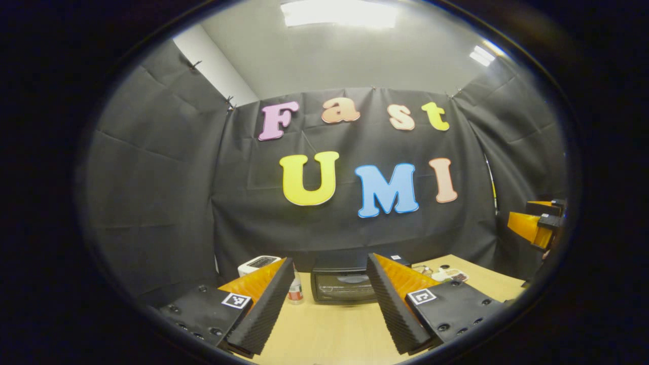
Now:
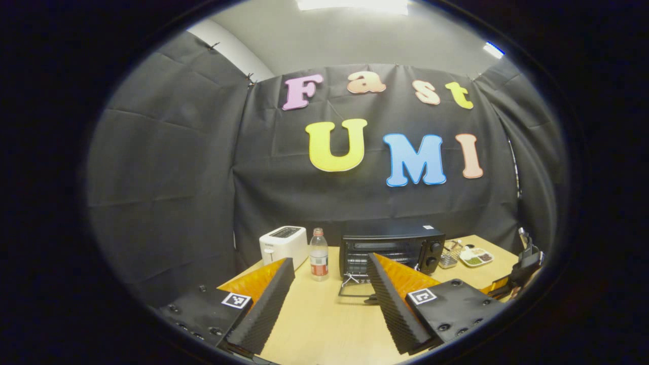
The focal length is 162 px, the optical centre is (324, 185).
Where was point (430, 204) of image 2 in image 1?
[403, 231]
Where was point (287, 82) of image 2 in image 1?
[264, 109]
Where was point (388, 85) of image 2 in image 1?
[362, 113]
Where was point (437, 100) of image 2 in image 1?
[411, 125]
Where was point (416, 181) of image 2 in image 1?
[387, 211]
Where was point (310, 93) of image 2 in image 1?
[285, 122]
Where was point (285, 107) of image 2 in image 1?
[260, 137]
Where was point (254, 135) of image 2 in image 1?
[231, 165]
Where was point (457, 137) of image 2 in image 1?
[431, 162]
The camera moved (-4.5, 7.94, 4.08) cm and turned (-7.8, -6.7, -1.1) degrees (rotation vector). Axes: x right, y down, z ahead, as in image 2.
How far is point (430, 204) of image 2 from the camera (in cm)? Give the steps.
In image 1: (403, 231)
Lens distortion: too large to triangulate
Depth by eye ~ 75.7 cm
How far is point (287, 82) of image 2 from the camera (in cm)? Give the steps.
In image 1: (264, 109)
Lens distortion: too large to triangulate
Depth by eye ~ 103.3 cm
